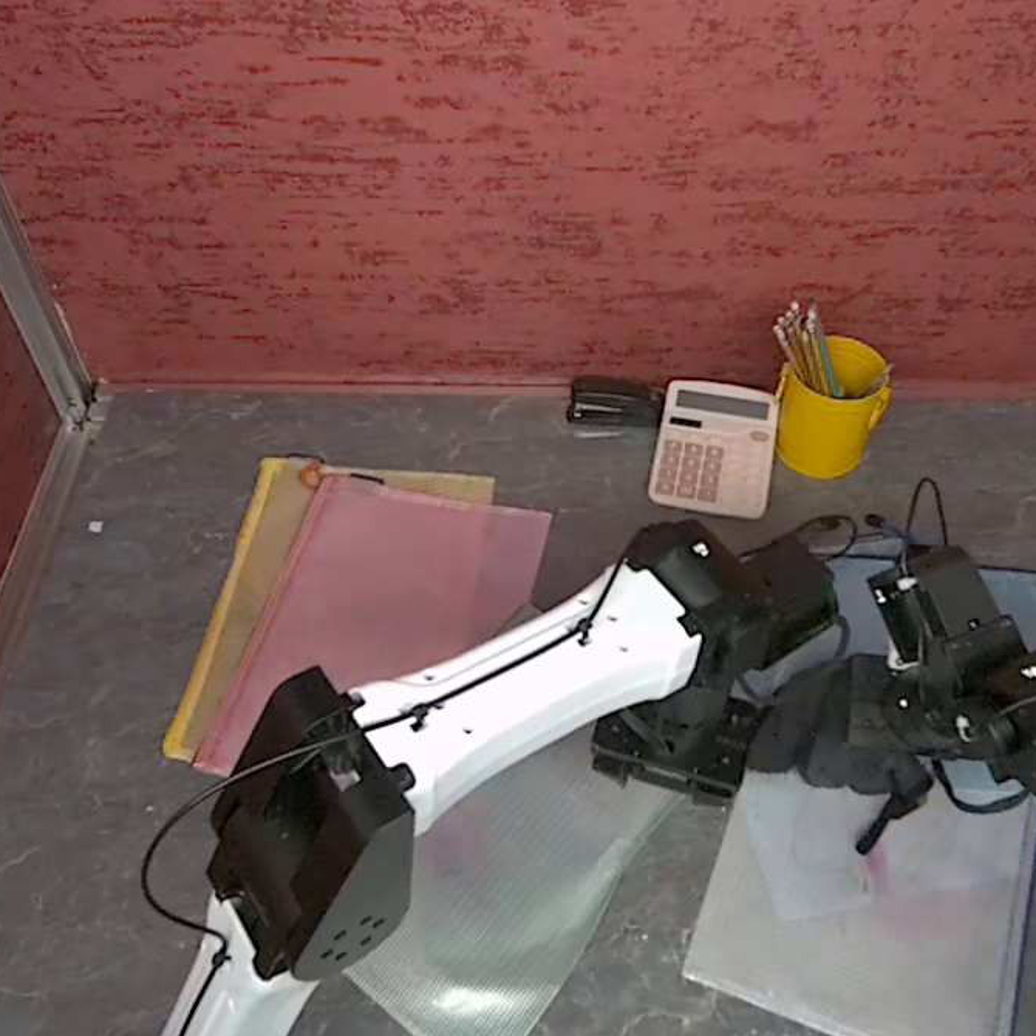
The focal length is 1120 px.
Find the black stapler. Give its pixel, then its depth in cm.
(597, 405), 120.4 cm
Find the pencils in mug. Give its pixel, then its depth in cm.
(801, 336), 105.6 cm
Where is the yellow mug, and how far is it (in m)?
(823, 432), 1.123 m
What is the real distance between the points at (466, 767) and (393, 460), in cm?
68.9
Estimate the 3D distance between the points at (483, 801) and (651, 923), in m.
0.164
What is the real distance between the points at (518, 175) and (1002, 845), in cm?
71.9
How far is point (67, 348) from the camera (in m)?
1.206
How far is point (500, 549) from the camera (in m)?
1.099
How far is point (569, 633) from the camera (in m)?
0.563
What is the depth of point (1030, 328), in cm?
119.0
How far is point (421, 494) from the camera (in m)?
1.141
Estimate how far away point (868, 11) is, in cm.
92.1
